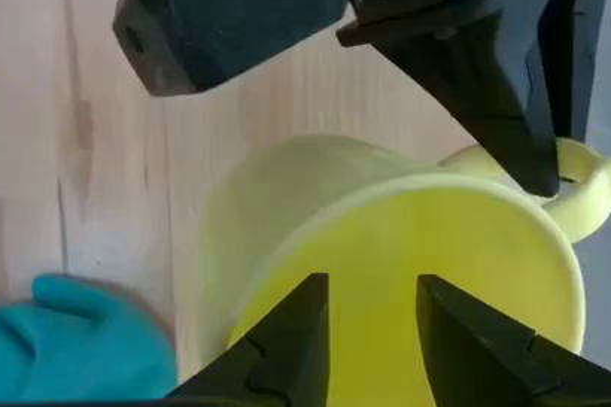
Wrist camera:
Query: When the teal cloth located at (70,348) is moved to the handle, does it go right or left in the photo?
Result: right
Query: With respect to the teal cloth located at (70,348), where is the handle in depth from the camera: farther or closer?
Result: closer
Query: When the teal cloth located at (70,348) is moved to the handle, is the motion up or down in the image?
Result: up
